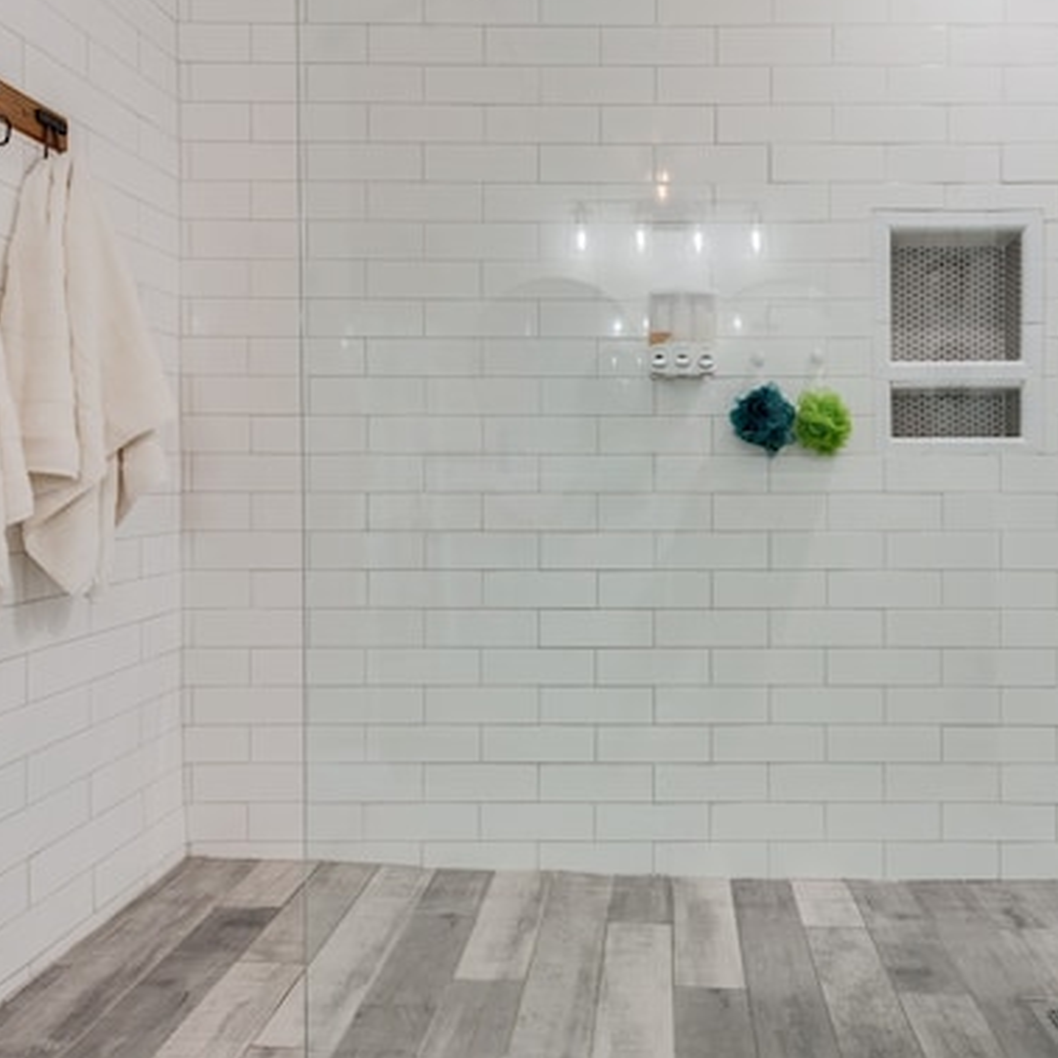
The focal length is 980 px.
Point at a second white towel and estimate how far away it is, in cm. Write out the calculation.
Position in the image: (79, 373)
Edges: (62, 155), (96, 580)
Size in the image = √((96 - 62)² + (580 - 155)²) = 426 px
Physical size ≈ 75.1 cm
Distance = focal length × physical size / size in the image = 980 × 75.1 / 426 = 172.8 cm
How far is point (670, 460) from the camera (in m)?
1.813
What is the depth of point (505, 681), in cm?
175.8
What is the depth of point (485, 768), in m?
1.753
